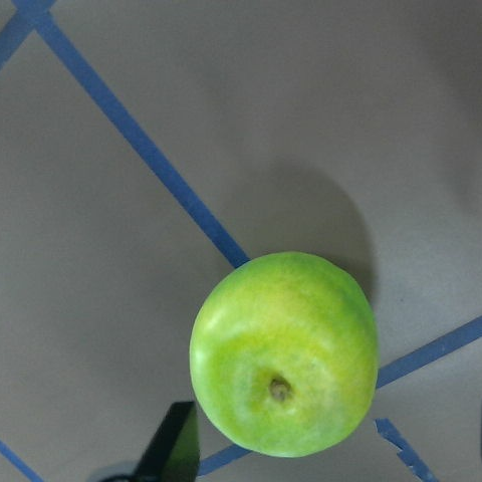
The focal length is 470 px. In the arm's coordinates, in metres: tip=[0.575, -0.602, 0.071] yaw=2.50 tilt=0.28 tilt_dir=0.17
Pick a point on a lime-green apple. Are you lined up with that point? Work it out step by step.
Lime-green apple: at (283, 353)
Spot straight below the gripper: (340, 390)
Gap right in the image ≈ -0.021 m
Gap up in the image ≈ 0.014 m
Image right, in the arm's axes = (cos(yaw), sin(yaw)) = (cos(2.50), sin(2.50)) = (-0.801, 0.598)
Image up, in the arm's axes = (-sin(yaw), cos(yaw)) = (-0.598, -0.801)
Move = gap right * image right + gap up * image up = -0.021 * (-0.801, 0.598) + 0.014 * (-0.598, -0.801) = (0.008, -0.024) m
Goal = tip + move = (0.575, -0.602) + (0.008, -0.024) = (0.583, -0.626) m
Distance to move = sqrt(0.008^2 + (-0.024)^2) = 0.025 m
Lined up (within 0.02 m)? 0.025 >= 0.02, so no
